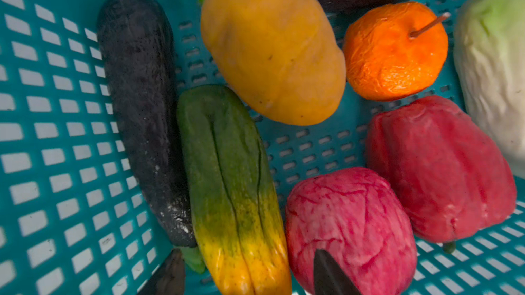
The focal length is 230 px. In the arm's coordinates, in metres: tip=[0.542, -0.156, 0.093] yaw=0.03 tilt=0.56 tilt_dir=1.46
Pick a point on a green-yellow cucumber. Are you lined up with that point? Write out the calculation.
Green-yellow cucumber: pixel (231, 186)
Going straight down, the gripper lands at: (246, 246)
Gap right in the image ≈ -0.008 m
Gap up in the image ≈ 0.027 m
Image right, in the arm's axes = (cos(yaw), sin(yaw)) = (cos(0.03), sin(0.03)) = (1.000, 0.030)
Image up, in the arm's axes = (-sin(yaw), cos(yaw)) = (-0.030, 1.000)
Move = gap right × image right + gap up × image up = -0.008 × (1.000, 0.030) + 0.027 × (-0.030, 1.000) = (-0.009, 0.027) m
Target = tip + move = (0.542, -0.156) + (-0.009, 0.027) = (0.533, -0.129) m
Length of the move = √((-0.009)² + 0.027²) = 0.028 m
Lined up (within 0.02 m)? 0.028 ≥ 0.02, so no
